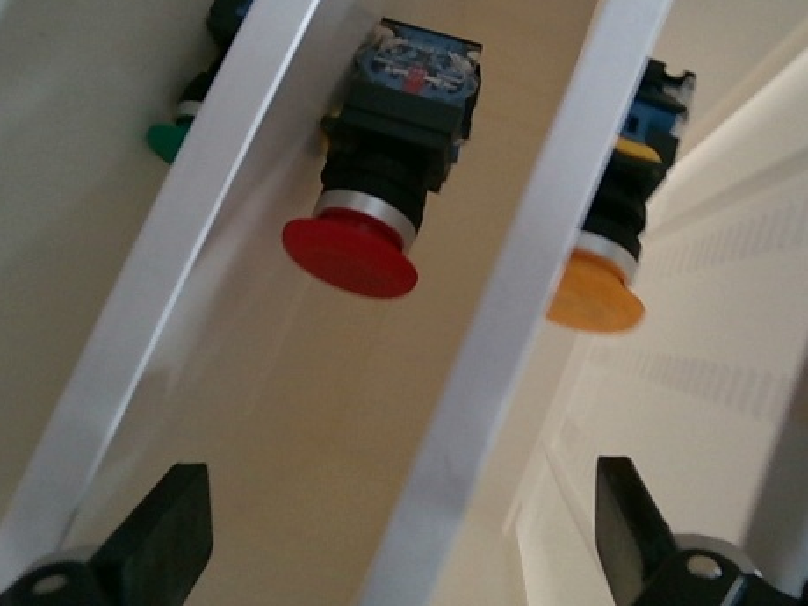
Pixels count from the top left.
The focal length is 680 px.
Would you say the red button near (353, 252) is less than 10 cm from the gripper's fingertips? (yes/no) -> Yes.
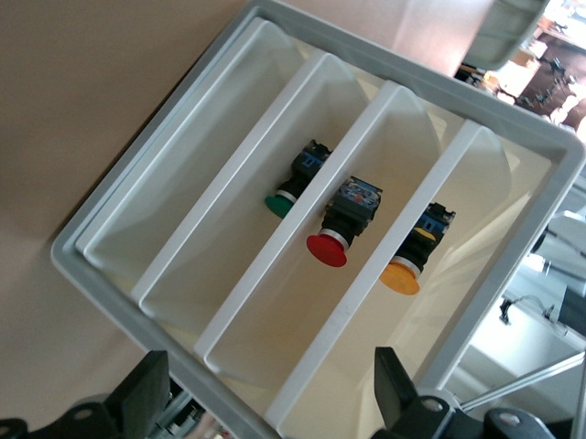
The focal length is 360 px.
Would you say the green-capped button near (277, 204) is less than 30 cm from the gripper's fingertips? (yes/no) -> Yes.
